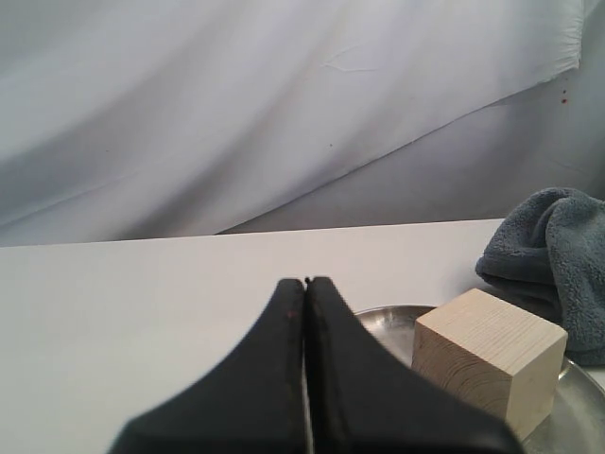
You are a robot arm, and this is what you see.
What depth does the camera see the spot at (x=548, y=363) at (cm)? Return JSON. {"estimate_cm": 25.3}
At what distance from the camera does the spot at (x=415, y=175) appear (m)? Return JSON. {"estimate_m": 0.765}
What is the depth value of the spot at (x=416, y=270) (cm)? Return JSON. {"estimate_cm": 46.6}
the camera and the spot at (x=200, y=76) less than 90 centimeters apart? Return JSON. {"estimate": true}
